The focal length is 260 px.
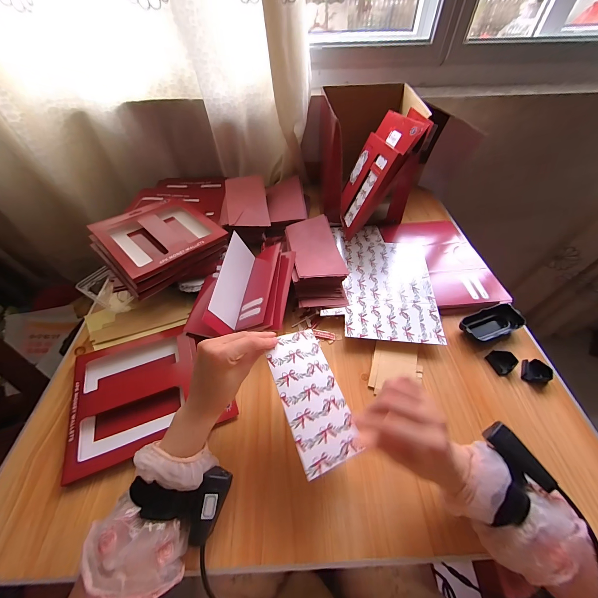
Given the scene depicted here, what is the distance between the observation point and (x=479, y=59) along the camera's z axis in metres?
0.658

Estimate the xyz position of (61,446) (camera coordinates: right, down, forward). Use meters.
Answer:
(-0.346, 0.215, 0.383)

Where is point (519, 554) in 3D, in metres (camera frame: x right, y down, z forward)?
(0.219, 0.253, 0.261)

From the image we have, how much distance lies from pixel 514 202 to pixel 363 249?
1024mm

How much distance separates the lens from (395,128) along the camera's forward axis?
53.5 cm

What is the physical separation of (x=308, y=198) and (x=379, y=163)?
0.825 feet

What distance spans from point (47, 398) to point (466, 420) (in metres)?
0.664

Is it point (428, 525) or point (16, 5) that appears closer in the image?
point (428, 525)

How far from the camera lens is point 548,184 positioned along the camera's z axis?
104.1 cm

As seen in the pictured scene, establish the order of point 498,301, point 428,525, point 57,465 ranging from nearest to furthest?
point 428,525 → point 57,465 → point 498,301

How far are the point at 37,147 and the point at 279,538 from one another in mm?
957

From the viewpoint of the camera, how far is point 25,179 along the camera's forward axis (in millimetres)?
811

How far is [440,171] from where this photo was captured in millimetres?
782

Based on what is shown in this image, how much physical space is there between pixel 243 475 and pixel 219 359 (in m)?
0.178

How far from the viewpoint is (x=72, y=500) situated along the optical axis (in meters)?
0.345

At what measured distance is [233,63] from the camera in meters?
0.576

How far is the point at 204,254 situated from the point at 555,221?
1393 millimetres

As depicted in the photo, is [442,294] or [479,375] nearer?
[479,375]

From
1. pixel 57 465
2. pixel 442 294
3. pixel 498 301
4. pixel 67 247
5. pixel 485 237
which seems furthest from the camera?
pixel 485 237

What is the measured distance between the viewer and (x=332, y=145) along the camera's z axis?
541mm

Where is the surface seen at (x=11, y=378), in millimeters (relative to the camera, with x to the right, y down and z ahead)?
(-661, 182, 605)

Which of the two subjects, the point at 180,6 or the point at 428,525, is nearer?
the point at 428,525

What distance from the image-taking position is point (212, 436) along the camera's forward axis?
0.387 meters
